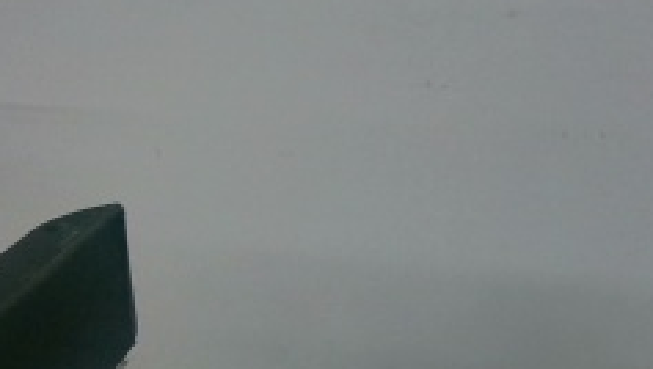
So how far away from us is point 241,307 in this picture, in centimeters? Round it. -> 17 centimeters.
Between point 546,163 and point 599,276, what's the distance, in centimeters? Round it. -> 4 centimeters.
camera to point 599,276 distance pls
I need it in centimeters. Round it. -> 16 centimeters.
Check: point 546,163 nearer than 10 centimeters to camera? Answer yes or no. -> No.
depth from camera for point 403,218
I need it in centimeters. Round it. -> 18 centimeters.
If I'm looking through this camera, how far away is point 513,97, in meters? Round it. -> 0.21 meters.
